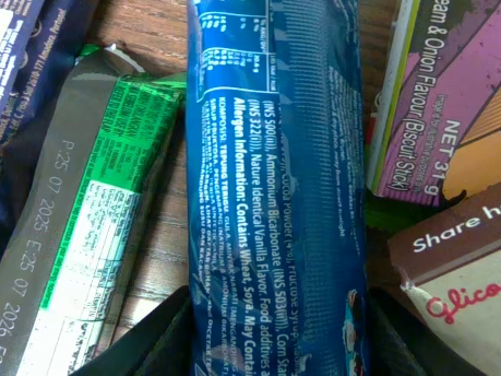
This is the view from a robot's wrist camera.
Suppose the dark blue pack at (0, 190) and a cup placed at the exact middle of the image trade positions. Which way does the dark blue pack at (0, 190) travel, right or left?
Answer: right
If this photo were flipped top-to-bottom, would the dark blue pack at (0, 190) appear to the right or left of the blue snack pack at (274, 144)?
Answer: left
